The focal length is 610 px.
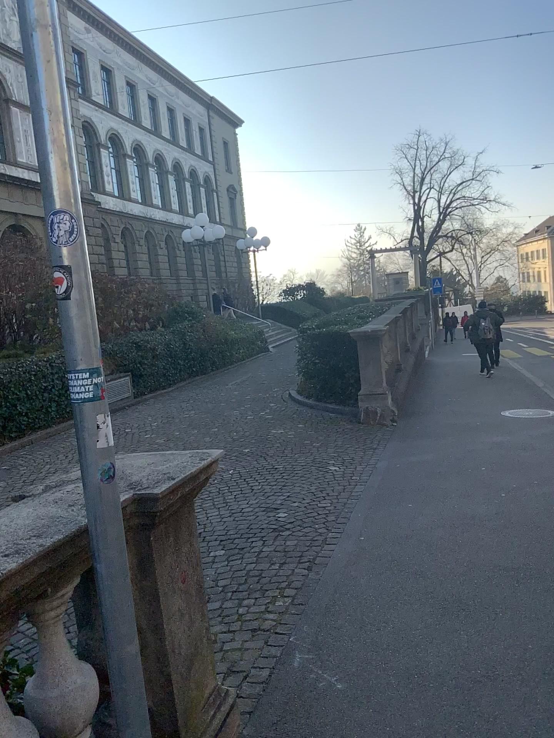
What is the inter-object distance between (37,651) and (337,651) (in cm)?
156

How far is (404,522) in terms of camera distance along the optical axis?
174 inches

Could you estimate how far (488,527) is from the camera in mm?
4211

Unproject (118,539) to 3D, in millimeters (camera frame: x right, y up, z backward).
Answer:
(-359, -407, -1398)

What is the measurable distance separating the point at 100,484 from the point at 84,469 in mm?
57

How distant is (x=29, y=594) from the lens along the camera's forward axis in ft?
4.85

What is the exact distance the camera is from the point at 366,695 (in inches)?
97.1

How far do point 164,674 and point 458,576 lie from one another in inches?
82.0

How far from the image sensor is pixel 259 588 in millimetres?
3611

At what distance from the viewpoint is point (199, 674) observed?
83.1 inches

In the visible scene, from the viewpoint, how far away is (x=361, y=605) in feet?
10.6

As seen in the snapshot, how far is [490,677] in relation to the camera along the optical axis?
99.7 inches

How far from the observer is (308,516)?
15.7ft

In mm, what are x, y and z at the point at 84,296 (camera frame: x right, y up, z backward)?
(-419, 140, -1339)

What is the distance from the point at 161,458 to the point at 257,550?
2361 mm

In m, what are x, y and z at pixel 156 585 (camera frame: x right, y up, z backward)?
(-0.38, -0.70, -1.92)
